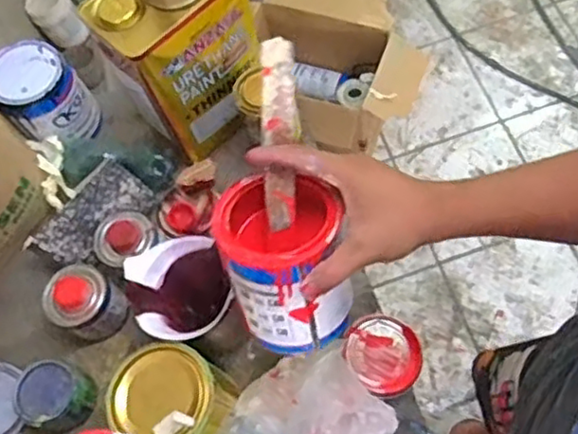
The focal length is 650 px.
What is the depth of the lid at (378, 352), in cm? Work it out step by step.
Edge pixels: (384, 315), (384, 399)
Actual size ≈ 9.6 cm
Size in pixels = 399 - 315 = 84 px
Depth = focal length · actual size / size in pixels = 650 · 9.6 / 84 = 74.3 cm
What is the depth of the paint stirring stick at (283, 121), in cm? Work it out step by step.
Edge pixels: (279, 36), (283, 230)
Actual size ≈ 16.0 cm
Size in pixels = √((283 - 279)² + (230 - 36)²) = 194 px
Depth = focal length · actual size / size in pixels = 650 · 16.0 / 194 = 53.6 cm
